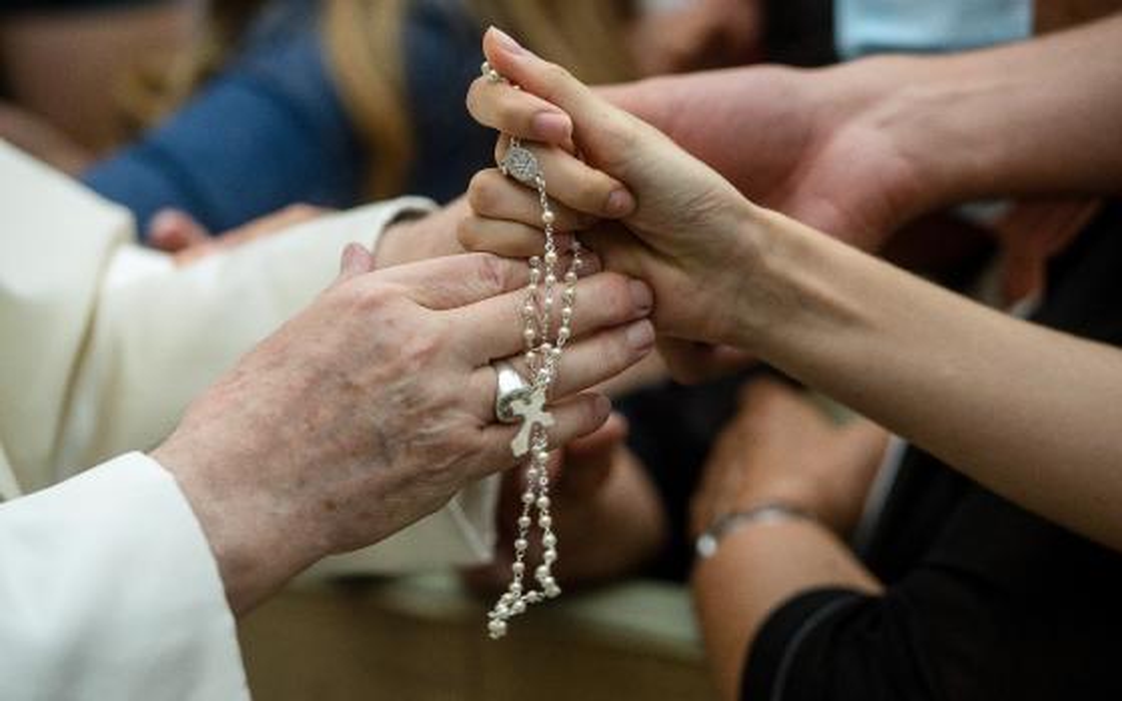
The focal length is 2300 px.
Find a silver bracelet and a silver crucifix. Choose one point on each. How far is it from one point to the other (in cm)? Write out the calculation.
Silver bracelet: at (742, 521), depth ≈ 106.3 cm
Silver crucifix: at (529, 419), depth ≈ 86.7 cm
Offset across the image ≈ 10.9 cm
Depth offset = 106.3 - 86.7 = 19.6 cm
Distance = √(offset across the image² + depth offset²) = √(10.9² + 19.6²) = 22.4 cm
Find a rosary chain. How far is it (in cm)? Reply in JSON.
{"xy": [543, 381], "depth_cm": 86.8}
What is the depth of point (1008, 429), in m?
0.870
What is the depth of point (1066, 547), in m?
0.915
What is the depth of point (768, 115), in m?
1.006
